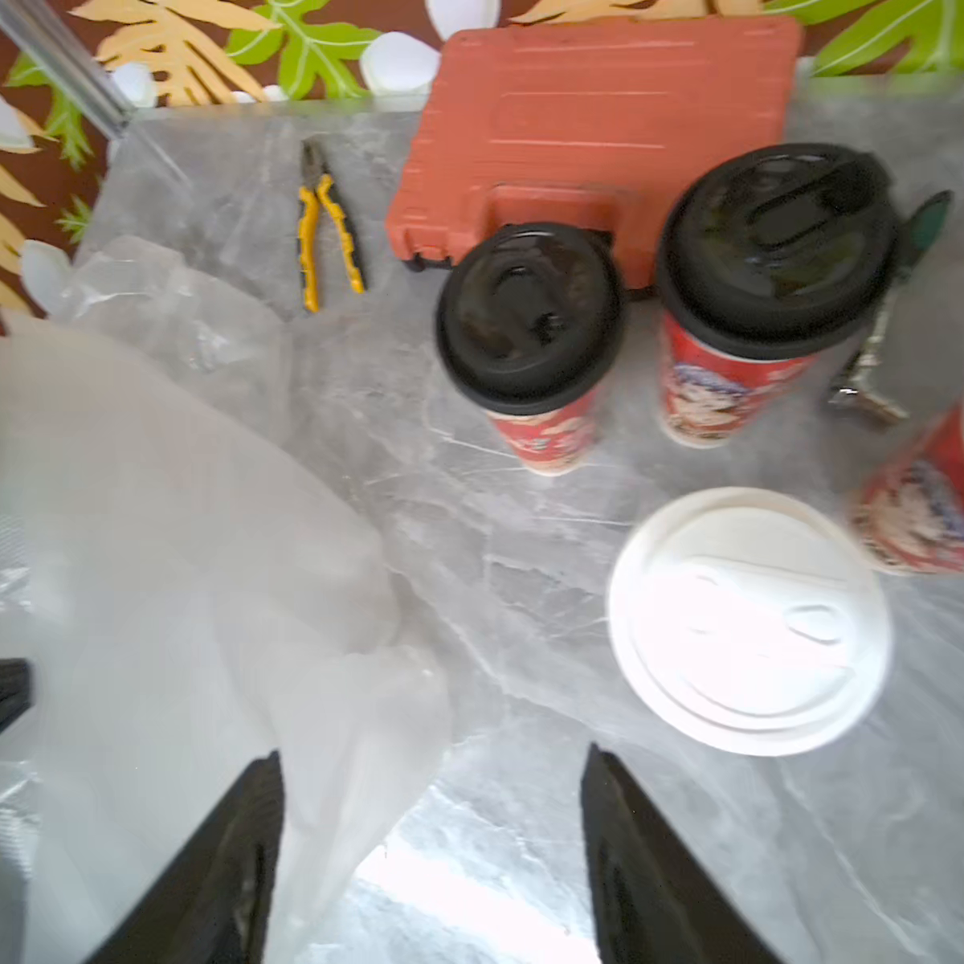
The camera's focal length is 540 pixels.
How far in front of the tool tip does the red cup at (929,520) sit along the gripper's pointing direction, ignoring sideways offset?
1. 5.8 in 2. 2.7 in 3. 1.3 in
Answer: 1.
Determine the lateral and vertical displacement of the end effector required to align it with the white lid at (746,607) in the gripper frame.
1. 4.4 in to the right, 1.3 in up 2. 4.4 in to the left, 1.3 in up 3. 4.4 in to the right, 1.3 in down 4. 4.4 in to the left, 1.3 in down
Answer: 3.
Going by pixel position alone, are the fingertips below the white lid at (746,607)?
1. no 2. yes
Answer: 2.
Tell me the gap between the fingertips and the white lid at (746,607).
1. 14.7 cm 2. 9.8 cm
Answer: 1.
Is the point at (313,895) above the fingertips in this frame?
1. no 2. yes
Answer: 1.
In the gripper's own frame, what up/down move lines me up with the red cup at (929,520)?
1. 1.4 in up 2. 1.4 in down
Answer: 2.
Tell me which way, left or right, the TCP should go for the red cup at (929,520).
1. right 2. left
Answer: 1.
